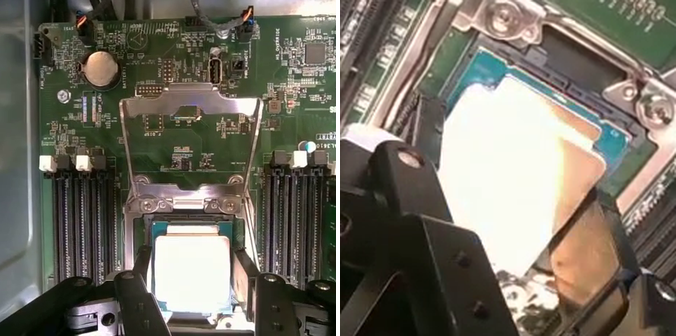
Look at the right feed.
In this photo, of the point at (x=472, y=301) and the point at (x=603, y=70), the one closer to the camera is the point at (x=472, y=301).
The 3D distance between the point at (x=405, y=18) and the cpu at (x=501, y=177) comes to 1.7 in.
The camera's distance to the cpu at (x=501, y=177) comes out to 5.7 in.
